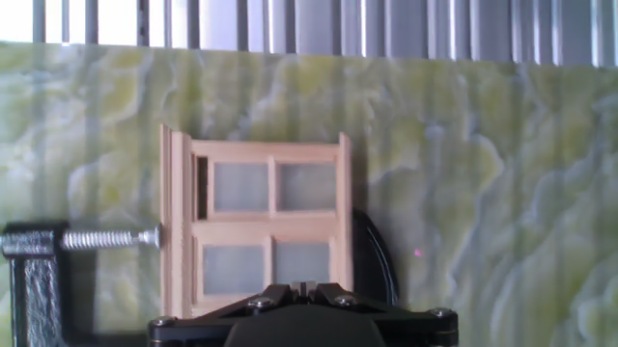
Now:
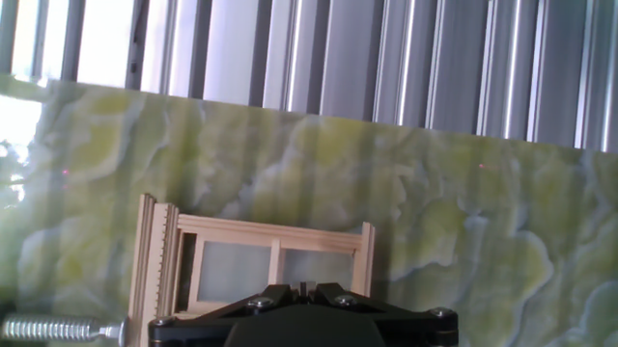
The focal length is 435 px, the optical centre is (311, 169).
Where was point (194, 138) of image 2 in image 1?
[197, 81]
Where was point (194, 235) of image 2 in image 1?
[205, 158]
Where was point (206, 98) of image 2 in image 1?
[202, 48]
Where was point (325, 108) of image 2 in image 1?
[301, 46]
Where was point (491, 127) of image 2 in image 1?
[439, 49]
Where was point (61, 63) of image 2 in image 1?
[84, 30]
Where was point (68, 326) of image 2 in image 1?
[113, 235]
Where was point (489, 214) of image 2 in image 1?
[444, 123]
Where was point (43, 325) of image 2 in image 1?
[94, 236]
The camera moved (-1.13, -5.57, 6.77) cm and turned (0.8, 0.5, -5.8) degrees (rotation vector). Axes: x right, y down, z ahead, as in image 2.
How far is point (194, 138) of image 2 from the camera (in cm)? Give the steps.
In image 1: (197, 81)
Lens distortion: small
Corrected for the turn = (197, 81) rotated by (-0.8, -0.5, 5.8) degrees = (202, 76)
Parallax in y = 76 - 138 = -62 px
Pixels from centre = 76 - 169 = -93 px
Depth = (focal length * move down - pixels from centre * move ahead) / parallax = (435 * (-5.57) - (-93) * 6.77) / (-62) = (-2422.95 - (-629.61)) / (-62) = -1793.34 / (-62) = 28.9 cm
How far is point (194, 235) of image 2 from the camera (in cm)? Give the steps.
In image 1: (205, 158)
Lens distortion: small
Corrected for the turn = (205, 158) rotated by (-0.8, -0.5, 5.8) degrees = (202, 153)
Parallax in y = 153 - 235 = -82 px
Pixels from centre = 153 - 169 = -16 px
Depth = (focal length * move down - pixels from centre * move ahead) / parallax = (435 * (-5.57) - (-16) * 6.77) / (-82) = (-2422.95 - (-108.32)) / (-82) = -2314.63 / (-82) = 28.2 cm
